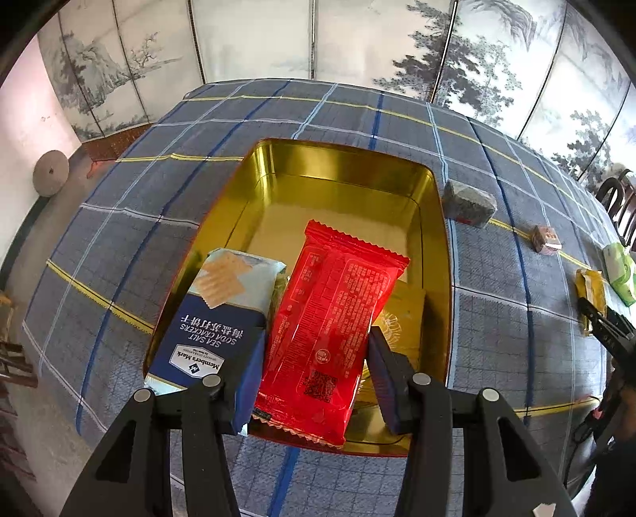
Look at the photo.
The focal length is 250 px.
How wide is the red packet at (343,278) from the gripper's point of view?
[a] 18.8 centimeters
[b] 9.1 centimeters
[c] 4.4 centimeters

[c] 4.4 centimeters

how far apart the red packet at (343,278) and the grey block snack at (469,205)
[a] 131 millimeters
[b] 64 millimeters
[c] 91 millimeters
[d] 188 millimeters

[d] 188 millimeters

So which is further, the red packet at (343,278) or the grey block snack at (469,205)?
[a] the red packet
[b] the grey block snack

[b] the grey block snack

